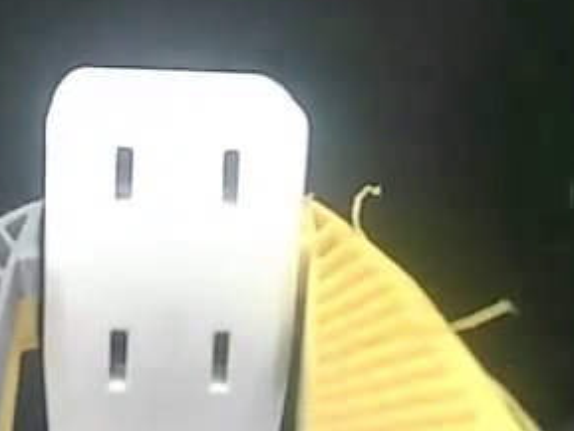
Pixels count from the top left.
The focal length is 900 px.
What's the z-distance of the white outlet socket at <173, 275> from the camera? Answer: About 11.6 centimetres
How far is the surface at <509, 189> from where the picture was taken? Answer: About 13.0 centimetres
What's the distance from my viewpoint to the surface at <471, 426>? Answer: About 9.6 centimetres
Can you estimate how far the surface at <537, 203> is from the white outlet socket at <173, 275>? Answer: About 5.2 centimetres
How far does the camera sit from the surface at <437, 225>? Answer: About 13.1 centimetres
How far into the scene is the surface at <451, 145>, counting from the camera? Answer: About 12.7 centimetres
